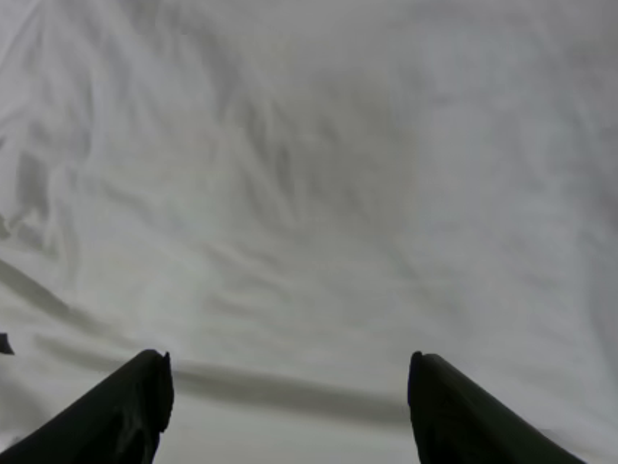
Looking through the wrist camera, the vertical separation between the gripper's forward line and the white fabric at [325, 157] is 0.4 in up.
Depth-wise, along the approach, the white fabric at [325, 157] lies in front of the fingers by 4.0 in.
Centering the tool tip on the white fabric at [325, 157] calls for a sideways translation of 0.5 in to the right.
